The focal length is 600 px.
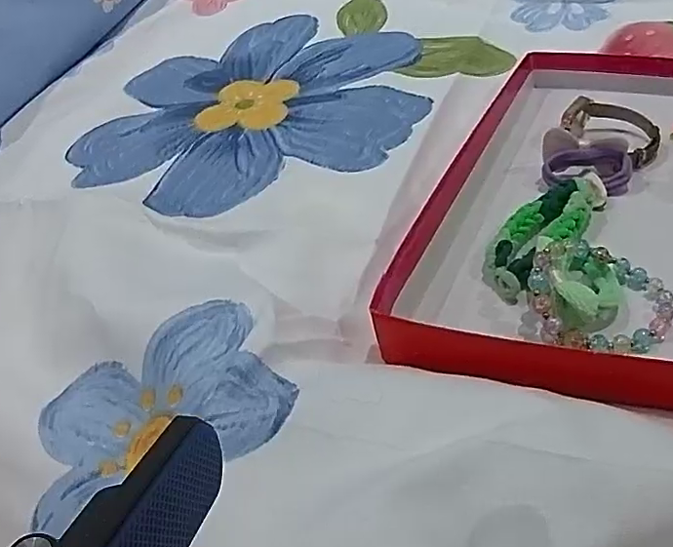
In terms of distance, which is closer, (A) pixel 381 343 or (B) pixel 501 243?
(A) pixel 381 343

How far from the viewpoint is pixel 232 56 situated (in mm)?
506

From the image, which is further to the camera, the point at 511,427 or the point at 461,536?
the point at 511,427

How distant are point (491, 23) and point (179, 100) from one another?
0.896 ft

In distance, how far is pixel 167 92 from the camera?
48.0 cm

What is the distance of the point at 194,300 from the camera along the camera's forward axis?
0.26m

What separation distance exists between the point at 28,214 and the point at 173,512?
338 mm

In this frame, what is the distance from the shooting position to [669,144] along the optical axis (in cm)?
31.5

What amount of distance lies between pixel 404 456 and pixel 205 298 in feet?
0.42

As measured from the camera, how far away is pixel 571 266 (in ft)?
0.75

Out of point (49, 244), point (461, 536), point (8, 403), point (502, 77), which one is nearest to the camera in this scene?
point (461, 536)

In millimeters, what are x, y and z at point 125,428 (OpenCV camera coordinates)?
(-88, 62, 230)

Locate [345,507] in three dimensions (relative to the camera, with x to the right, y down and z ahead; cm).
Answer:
(0.0, 6.3, 15.4)

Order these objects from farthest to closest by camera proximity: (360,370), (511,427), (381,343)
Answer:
(381,343) → (360,370) → (511,427)

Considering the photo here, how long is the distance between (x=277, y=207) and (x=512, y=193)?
5.07 inches

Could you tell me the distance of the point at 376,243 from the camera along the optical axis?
30.2 centimetres

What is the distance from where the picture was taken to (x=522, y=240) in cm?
26.8

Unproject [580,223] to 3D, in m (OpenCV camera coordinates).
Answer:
(0.114, -0.023, 0.265)

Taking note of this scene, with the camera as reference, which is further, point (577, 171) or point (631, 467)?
point (577, 171)

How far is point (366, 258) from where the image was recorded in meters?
0.29

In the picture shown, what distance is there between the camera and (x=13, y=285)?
1.064ft

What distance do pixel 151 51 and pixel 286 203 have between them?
310 mm

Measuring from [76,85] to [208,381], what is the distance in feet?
1.41
